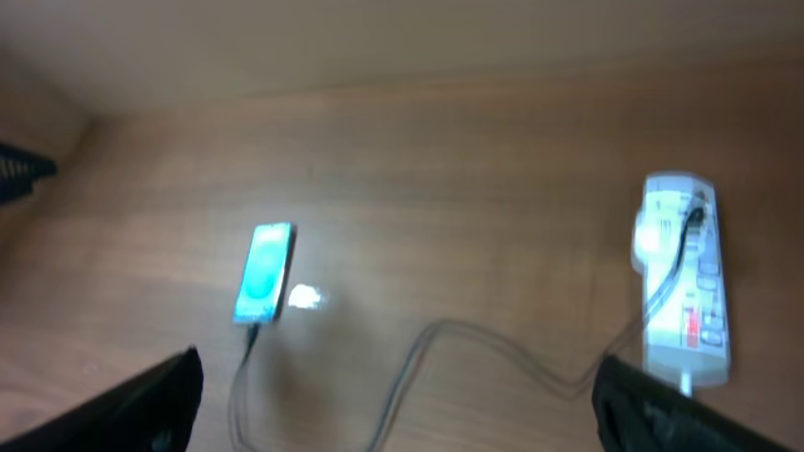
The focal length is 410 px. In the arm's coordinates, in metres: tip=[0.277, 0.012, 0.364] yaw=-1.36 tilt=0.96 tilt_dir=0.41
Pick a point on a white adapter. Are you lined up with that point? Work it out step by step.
White adapter: at (687, 359)
Where the gripper would land if lowered straight down: (499, 431)
Gap right in the picture ≈ 0.178 m
Gap up in the picture ≈ 0.057 m
Picture right, in the arm's axes = (cos(yaw), sin(yaw)) = (cos(-1.36), sin(-1.36)) = (0.209, -0.978)
Picture up, in the arm's axes = (-sin(yaw), cos(yaw)) = (0.978, 0.209)
Move = gap right · picture right + gap up · picture up = 0.178 · (0.209, -0.978) + 0.057 · (0.978, 0.209) = (0.093, -0.162) m
New position = tip + move = (0.277, 0.012) + (0.093, -0.162) = (0.370, -0.150) m
Length of the move = √(0.093² + (-0.162)²) = 0.187 m
Lined up (within 0.02 m)? 0.187 ≥ 0.02, so no
